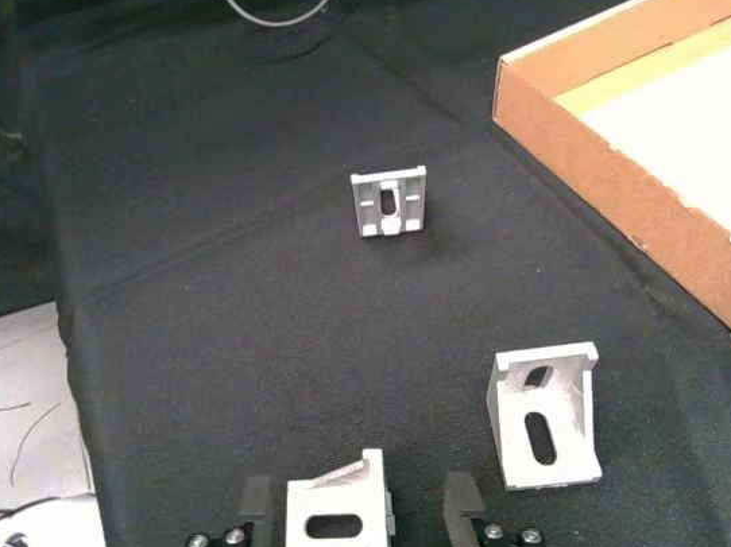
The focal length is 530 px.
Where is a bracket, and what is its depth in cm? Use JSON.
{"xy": [540, 390], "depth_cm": 21.1}
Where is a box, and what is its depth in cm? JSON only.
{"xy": [630, 100], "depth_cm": 31.0}
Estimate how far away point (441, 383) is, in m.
0.234
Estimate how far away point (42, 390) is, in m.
1.074
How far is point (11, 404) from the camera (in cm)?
106.8
